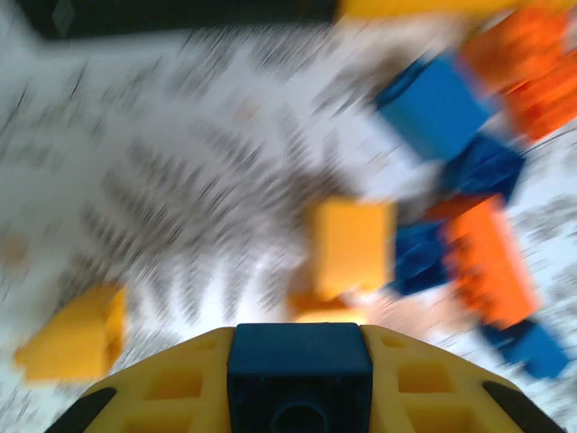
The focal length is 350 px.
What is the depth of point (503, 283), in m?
0.169
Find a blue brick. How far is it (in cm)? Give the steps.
Position in the image: (299, 376)
Edge pixels: (227, 378), (371, 378)
Size in the image = 371 - 227 = 144 px
Actual size: about 2.8 cm
Distance = focal length * actual size / size in the image = 350 * 2.8 / 144 = 6.8 cm
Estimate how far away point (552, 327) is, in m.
0.213
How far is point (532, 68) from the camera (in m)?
0.155
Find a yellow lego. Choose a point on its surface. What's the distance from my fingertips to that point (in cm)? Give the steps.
Where the fingertips would meet: pixel (298, 345), depth: about 9.4 cm
Yellow lego: pixel (77, 347), depth: about 13.4 cm
Forward = object depth - fingertip depth = 13.4 - 9.4 = 4.0 cm
Right of the fingertips: about -8.5 cm
Down from the fingertips: about 1.6 cm
Total distance = sqrt(forward^2 + right^2 + down^2) = sqrt(4.0^2 + (-8.5)^2 + 1.6^2) = 9.5 cm
